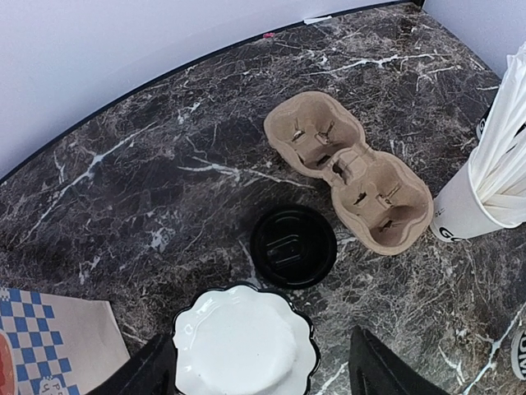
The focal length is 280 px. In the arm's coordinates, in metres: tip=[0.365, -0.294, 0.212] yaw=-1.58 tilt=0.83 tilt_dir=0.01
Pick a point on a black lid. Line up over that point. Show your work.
Black lid: at (292, 242)
Where the gripper would land: (266, 327)
Error right in the picture ≈ 0.031 m
Error up in the picture ≈ 0.088 m
Picture right, in the arm's axes = (cos(yaw), sin(yaw)) = (cos(-1.58), sin(-1.58)) = (-0.009, -1.000)
Picture up, in the arm's axes = (-sin(yaw), cos(yaw)) = (1.000, -0.009)
Move = error right × picture right + error up × picture up = 0.031 × (-0.009, -1.000) + 0.088 × (1.000, -0.009) = (0.088, -0.032) m
Goal = tip + move = (0.365, -0.294) + (0.088, -0.032) = (0.453, -0.326) m
Distance to move = √(0.088² + (-0.032)²) = 0.094 m
Lined up before moving (within 0.02 m)? 0.094 ≥ 0.02, so no
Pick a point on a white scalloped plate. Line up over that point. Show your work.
White scalloped plate: at (242, 341)
Where the gripper would land: (266, 327)
Error right in the picture ≈ -0.024 m
Error up in the picture ≈ -0.014 m
Picture right, in the arm's axes = (cos(yaw), sin(yaw)) = (cos(-1.58), sin(-1.58)) = (-0.009, -1.000)
Picture up, in the arm's axes = (-sin(yaw), cos(yaw)) = (1.000, -0.009)
Move = error right × picture right + error up × picture up = -0.024 × (-0.009, -1.000) + (-0.014) × (1.000, -0.009) = (-0.014, 0.024) m
Goal = tip + move = (0.365, -0.294) + (-0.014, 0.024) = (0.351, -0.270) m
Distance to move = √((-0.014)² + 0.024²) = 0.028 m
Lined up before moving (within 0.02 m)? 0.028 ≥ 0.02, so no
